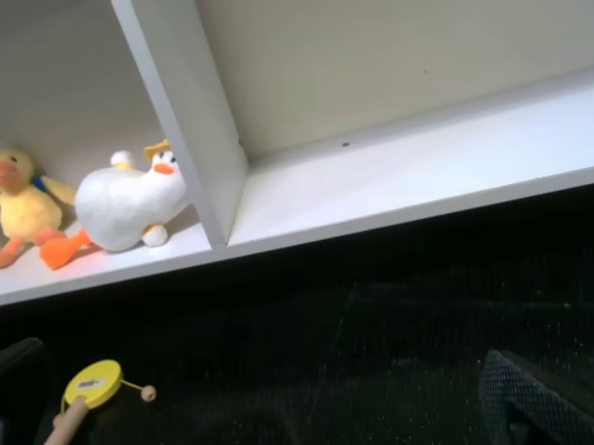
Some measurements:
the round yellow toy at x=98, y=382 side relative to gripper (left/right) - left
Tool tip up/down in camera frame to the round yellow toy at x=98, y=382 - down
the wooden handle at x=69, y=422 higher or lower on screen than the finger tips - lower
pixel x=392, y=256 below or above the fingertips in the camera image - above
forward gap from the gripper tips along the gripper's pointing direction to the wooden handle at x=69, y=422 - 12.8 cm
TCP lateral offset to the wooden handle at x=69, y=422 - 13.8 cm to the left
